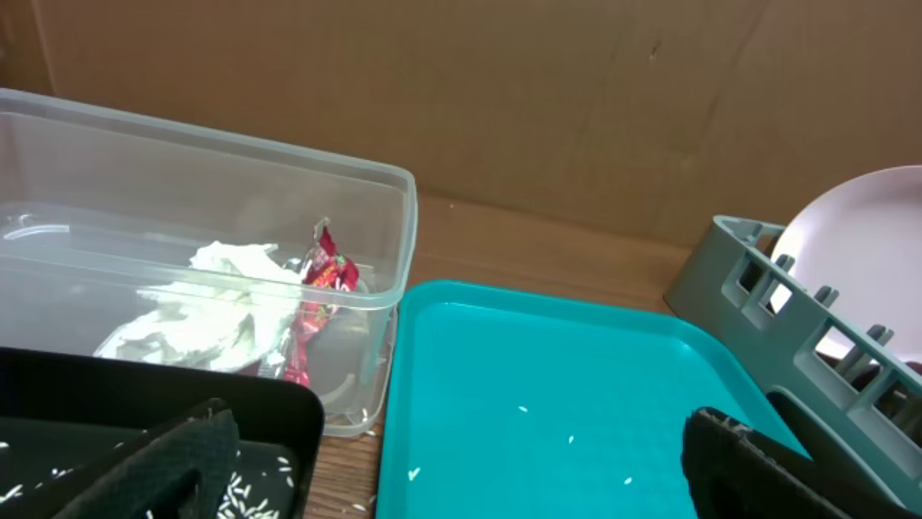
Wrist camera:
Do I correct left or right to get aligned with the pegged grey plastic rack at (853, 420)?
right
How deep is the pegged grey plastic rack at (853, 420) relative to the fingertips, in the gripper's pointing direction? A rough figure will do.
17 cm
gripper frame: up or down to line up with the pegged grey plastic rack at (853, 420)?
down
